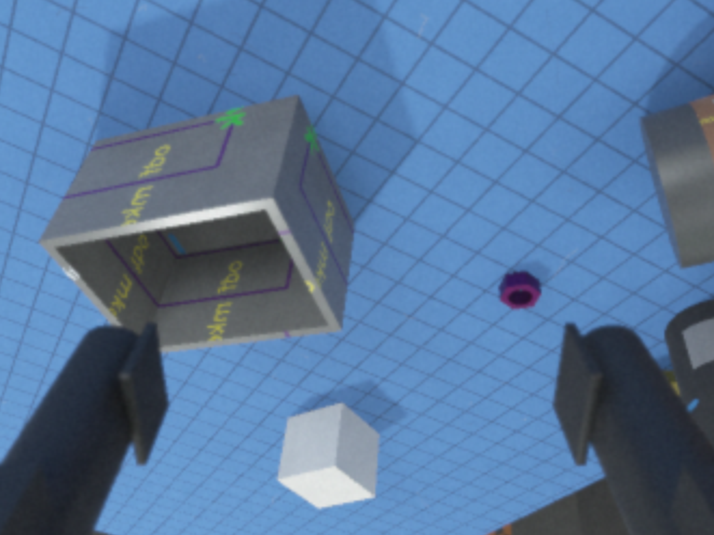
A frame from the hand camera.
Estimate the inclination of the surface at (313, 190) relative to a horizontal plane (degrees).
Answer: approx. 90 deg
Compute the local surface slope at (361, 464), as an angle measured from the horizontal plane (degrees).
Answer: approx. 90 deg
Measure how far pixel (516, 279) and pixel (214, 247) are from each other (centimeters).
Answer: approx. 13 cm
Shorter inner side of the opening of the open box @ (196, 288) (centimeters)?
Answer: approx. 6 cm
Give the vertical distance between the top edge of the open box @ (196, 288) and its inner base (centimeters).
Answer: approx. 5 cm
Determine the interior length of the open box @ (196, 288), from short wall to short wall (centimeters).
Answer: approx. 8 cm
